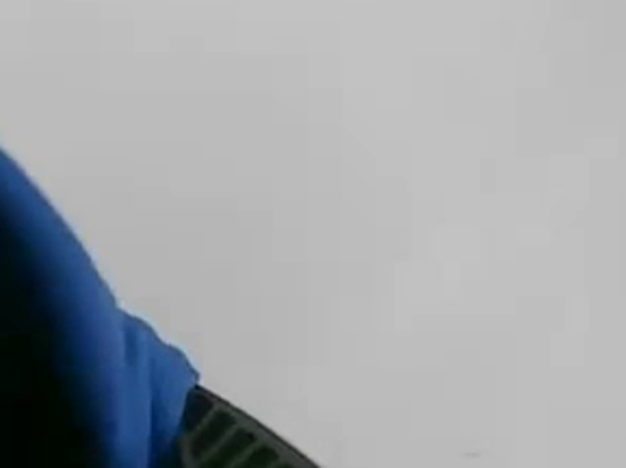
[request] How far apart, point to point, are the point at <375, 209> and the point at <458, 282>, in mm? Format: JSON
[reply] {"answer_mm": 75}
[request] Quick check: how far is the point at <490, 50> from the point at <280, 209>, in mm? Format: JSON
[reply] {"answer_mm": 190}
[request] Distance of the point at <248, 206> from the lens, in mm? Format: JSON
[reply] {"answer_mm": 628}
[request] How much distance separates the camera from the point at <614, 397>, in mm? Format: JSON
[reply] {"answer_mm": 701}
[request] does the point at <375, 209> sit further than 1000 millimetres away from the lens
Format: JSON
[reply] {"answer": false}
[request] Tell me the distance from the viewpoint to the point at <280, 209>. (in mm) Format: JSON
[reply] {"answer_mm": 635}
